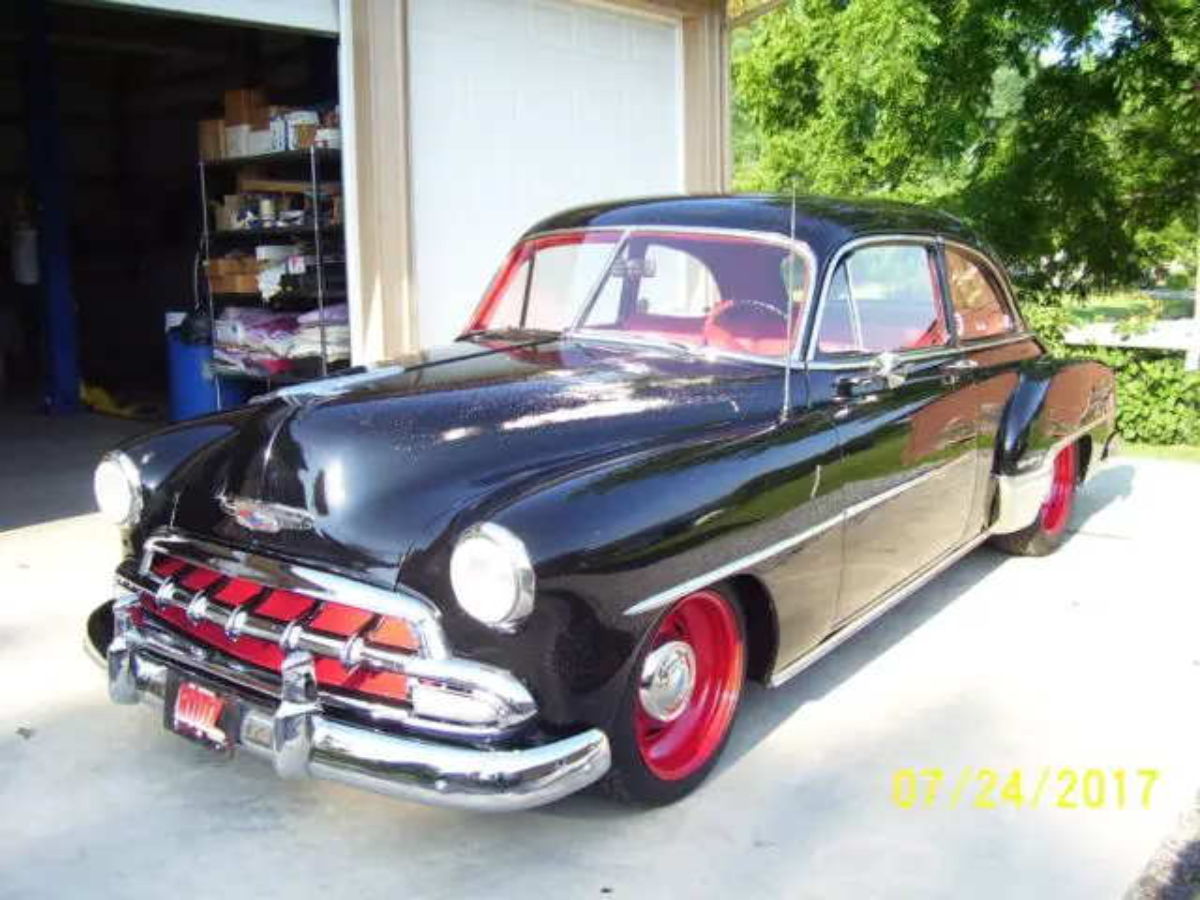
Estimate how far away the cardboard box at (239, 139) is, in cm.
821.5
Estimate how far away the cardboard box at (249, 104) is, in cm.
819.5
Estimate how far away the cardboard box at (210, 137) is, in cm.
836.7
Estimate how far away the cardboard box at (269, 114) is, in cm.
810.2
